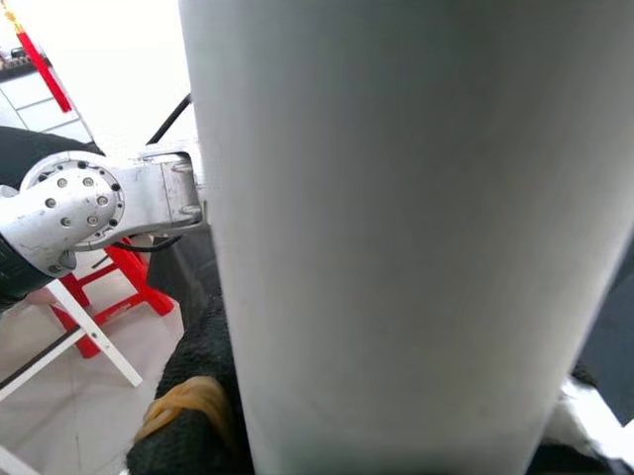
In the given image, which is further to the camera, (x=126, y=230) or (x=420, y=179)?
(x=126, y=230)

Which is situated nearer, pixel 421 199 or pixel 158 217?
pixel 421 199

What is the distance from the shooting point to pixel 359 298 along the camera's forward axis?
0.05 metres

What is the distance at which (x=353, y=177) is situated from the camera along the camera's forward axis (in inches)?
1.78

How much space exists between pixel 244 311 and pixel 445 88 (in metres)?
0.04

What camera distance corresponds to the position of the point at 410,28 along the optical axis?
0.04 metres

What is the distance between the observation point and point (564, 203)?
45 mm

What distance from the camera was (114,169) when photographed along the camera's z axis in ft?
0.75

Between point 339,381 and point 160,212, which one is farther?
point 160,212

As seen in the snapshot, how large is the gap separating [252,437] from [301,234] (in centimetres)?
4.1

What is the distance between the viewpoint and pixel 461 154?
0.04m

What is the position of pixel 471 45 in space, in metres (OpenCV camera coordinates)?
(0.015, -0.018, 0.039)

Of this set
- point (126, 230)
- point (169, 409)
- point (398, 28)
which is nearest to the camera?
point (398, 28)

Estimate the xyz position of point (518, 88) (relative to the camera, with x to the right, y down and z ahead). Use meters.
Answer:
(0.020, -0.015, 0.040)

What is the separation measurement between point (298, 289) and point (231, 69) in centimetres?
2.8

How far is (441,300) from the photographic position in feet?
0.16

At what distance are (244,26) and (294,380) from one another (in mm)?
48

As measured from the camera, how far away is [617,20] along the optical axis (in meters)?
0.04

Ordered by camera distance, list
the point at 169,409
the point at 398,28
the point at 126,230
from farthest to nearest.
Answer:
the point at 126,230 → the point at 169,409 → the point at 398,28

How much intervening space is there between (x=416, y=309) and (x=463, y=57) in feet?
0.10

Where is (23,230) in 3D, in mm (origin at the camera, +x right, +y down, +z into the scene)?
(-161, -2, 216)

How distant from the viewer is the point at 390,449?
0.200ft

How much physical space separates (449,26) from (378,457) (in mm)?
60
